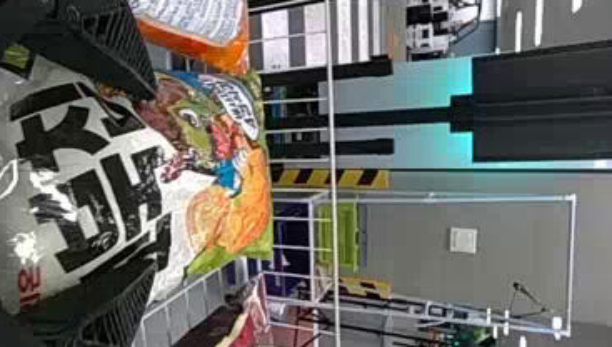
What distance separates the spot at pixel (421, 17) from the camera, in cm? Digits only.
844
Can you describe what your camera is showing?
The view is turned sideways and shows my black gripper fingers around a shiny white package with bold black lettering, with other colourful packages by a white wire rack and a room with grey surfaces and yellow-and-black striped markings behind.
From this vantage point, how far off is the spot at pixel (366, 120), in cm? Digits only.
120
The spot @ (230, 197) to the spot at pixel (421, 17), how far, in cm? Digits only.
937
Depth comparison between the spot @ (230, 197) and the spot at pixel (421, 70): which is farther?
spot at pixel (421, 70)
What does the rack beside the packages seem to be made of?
It seems to be made of white-coated metal wire.
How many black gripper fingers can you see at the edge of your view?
I can see two black gripper fingers.
